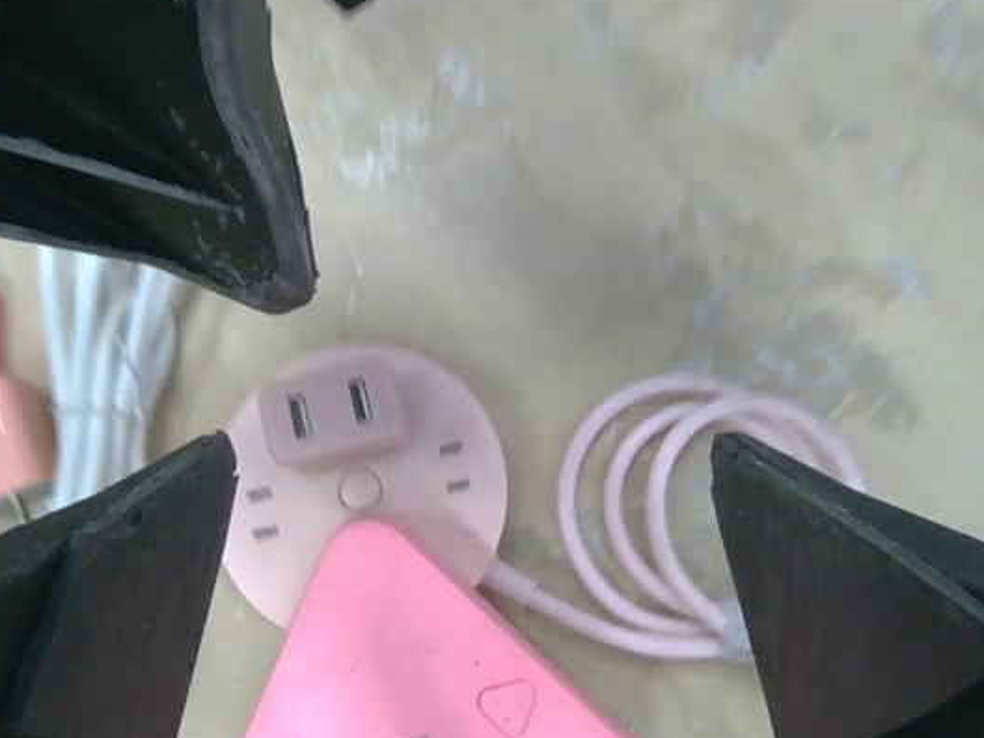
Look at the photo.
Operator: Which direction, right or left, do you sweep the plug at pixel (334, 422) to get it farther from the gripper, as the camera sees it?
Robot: left
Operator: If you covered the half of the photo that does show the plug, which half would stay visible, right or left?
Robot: right
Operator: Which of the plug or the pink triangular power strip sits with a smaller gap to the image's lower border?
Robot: the pink triangular power strip
